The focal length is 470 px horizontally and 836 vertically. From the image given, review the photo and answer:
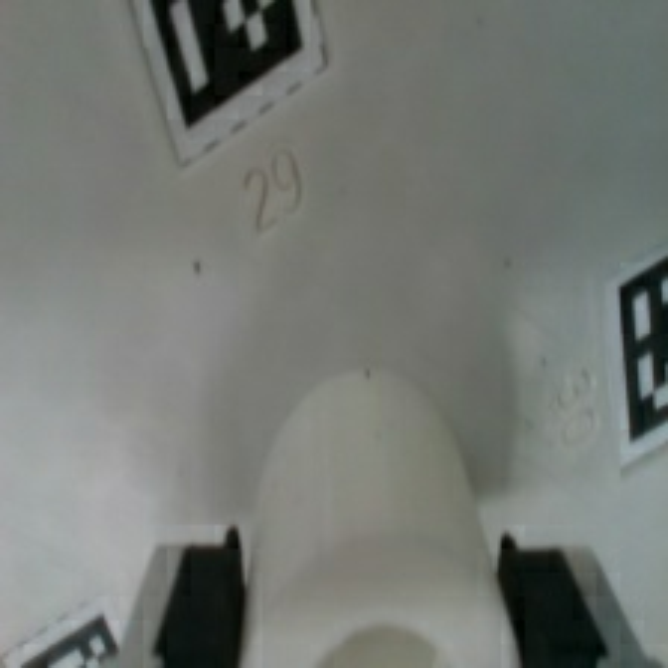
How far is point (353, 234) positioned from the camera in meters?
0.084

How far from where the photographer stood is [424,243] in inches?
3.36

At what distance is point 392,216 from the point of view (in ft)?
0.275

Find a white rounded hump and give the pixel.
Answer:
[374, 508]
